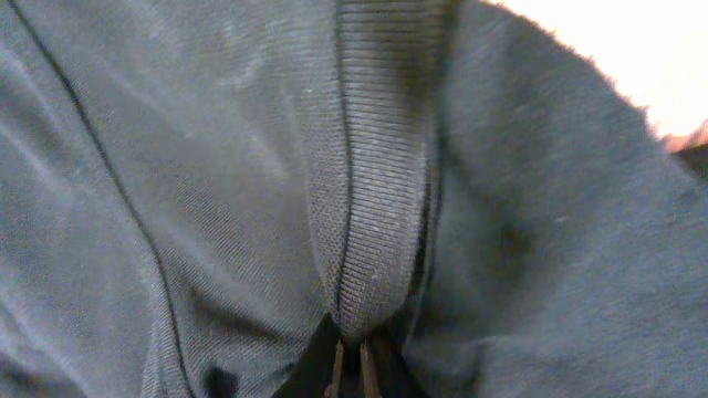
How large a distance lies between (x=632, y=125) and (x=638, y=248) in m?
0.030

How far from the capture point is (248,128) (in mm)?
106

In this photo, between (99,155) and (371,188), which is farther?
(99,155)

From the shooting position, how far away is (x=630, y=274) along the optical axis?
0.289ft

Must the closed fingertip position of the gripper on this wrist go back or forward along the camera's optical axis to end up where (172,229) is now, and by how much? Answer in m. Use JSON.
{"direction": "forward", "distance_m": 0.018}

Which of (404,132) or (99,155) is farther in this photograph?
(99,155)

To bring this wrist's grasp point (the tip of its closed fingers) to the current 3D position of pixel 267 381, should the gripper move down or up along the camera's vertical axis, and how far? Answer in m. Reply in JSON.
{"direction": "down", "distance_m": 0.023}

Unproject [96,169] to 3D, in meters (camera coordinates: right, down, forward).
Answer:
(-0.084, -0.009, 0.117)

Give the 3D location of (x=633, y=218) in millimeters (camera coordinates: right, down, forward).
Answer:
(69, 5, 87)

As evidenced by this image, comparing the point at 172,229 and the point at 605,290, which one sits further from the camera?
the point at 172,229

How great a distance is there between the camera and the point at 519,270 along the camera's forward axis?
9.6cm

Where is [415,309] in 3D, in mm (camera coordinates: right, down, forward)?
(17, 30, 97)

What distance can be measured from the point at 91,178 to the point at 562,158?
5.63 inches

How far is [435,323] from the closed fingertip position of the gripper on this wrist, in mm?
24

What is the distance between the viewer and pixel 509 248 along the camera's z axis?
0.097m

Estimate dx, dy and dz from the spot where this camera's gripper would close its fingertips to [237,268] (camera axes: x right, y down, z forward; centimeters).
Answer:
(-3.3, -1.4, 1.1)

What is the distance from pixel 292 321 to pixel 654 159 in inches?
4.08

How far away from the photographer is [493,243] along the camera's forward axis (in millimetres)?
97

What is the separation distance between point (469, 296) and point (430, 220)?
0.96 inches

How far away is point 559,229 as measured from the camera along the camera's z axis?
3.65 inches

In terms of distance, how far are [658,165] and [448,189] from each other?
51mm

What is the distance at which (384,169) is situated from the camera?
3.61 inches

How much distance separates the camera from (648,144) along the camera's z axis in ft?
0.289

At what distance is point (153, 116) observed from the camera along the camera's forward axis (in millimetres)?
114
